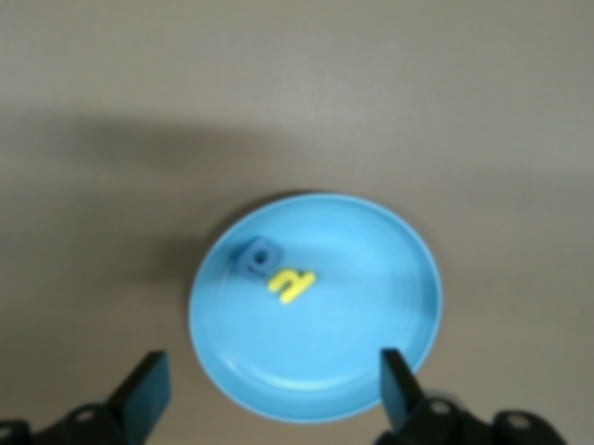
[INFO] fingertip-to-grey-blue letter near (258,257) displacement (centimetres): left by 2, then up by 2, then forward by 12
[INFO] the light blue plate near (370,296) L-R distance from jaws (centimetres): right by 7
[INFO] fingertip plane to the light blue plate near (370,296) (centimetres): 13
